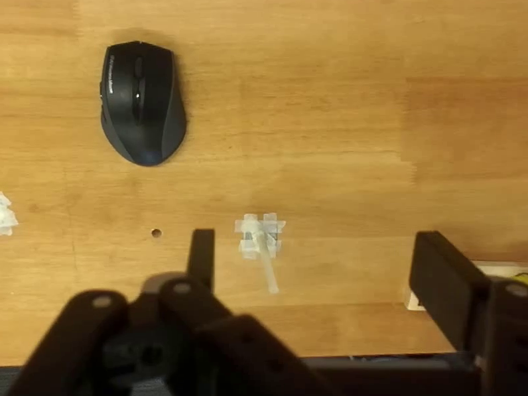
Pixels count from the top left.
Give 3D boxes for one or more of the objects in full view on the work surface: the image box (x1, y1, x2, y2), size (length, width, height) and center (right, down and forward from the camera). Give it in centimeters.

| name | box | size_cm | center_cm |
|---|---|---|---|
| black computer mouse | [100, 41, 186, 166] | [9.7, 6.4, 4.3] | [-9.8, -7.7, 39.3] |

